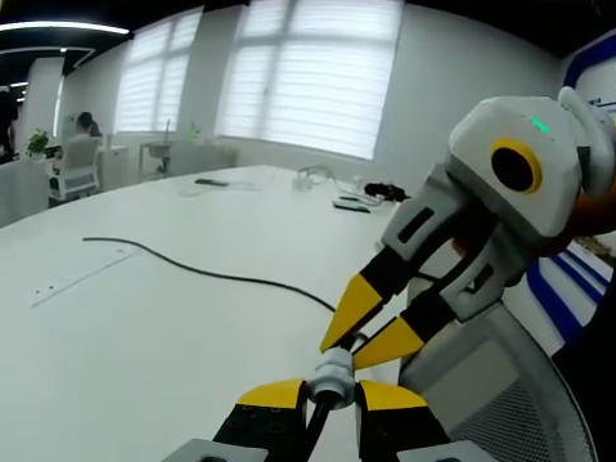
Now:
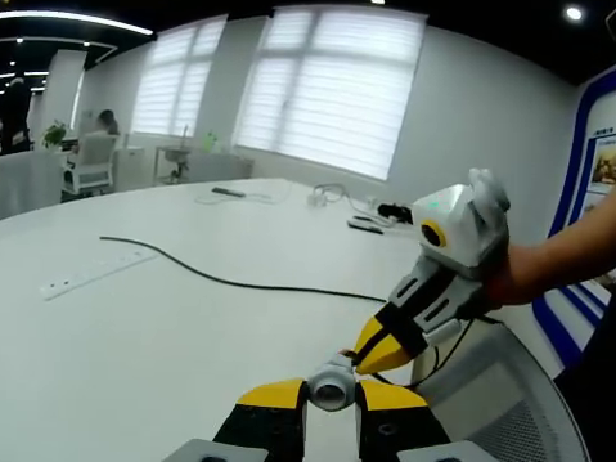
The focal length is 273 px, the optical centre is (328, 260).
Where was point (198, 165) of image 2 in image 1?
[182, 158]
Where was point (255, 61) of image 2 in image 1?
[233, 50]
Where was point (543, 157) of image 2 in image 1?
hidden
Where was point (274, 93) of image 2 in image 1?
[255, 81]
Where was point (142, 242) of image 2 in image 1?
[125, 239]
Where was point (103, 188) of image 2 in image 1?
[90, 191]
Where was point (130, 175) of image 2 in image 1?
[115, 175]
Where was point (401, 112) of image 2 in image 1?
[384, 91]
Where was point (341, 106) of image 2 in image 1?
[322, 88]
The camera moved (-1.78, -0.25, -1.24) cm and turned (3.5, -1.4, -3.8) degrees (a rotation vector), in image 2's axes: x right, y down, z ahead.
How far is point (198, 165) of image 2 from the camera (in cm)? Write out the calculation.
In image 1: (182, 158)
Lens distortion: too large to triangulate
Estimated depth ~ 152.1 cm
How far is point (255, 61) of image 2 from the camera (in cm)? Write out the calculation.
In image 1: (233, 50)
Lens distortion: too large to triangulate
Estimated depth ~ 244.0 cm
